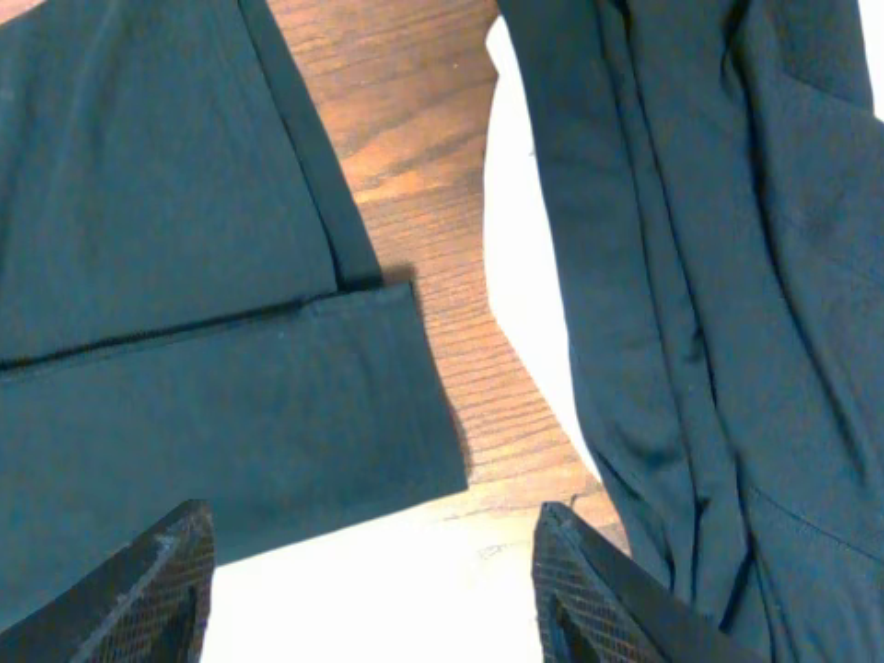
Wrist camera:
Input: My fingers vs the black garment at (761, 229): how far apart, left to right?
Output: Right 171 millimeters
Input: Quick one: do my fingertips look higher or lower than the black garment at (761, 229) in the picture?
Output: Lower
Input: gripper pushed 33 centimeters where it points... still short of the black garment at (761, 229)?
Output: No
